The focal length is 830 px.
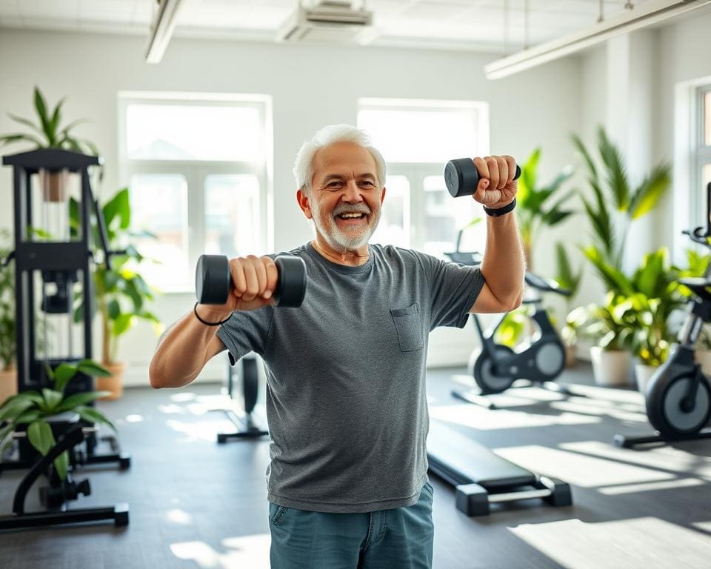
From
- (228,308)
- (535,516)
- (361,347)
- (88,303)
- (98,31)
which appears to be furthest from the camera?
(98,31)

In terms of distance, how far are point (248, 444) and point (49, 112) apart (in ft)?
11.0

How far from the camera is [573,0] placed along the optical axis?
6.18 meters

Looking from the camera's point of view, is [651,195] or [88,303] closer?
[88,303]

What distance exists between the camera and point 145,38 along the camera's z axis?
6.97 meters

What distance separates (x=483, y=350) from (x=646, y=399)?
1.47m

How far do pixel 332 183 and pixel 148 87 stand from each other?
232 inches

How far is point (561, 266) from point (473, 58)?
214 cm

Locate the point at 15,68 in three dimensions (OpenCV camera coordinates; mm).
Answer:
(-2753, -1746, 6688)

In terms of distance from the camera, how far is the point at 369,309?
1507 millimetres

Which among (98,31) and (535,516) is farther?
(98,31)

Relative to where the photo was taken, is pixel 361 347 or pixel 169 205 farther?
pixel 169 205

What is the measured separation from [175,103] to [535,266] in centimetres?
373

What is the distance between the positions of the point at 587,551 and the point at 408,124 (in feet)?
17.5

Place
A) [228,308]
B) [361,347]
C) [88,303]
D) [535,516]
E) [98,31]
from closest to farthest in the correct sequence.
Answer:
1. [228,308]
2. [361,347]
3. [535,516]
4. [88,303]
5. [98,31]

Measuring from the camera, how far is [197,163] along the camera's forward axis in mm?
7336

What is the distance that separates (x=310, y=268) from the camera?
1542 mm

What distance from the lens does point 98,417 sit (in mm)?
3705

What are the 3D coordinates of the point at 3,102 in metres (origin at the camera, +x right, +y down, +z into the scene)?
(-2.84, -1.47, 6.68)

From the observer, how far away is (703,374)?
16.3 ft

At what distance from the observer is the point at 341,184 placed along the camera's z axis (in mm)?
1563

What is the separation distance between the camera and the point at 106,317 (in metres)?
6.54

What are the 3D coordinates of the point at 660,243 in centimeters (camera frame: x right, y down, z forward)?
(266, -36, 721)
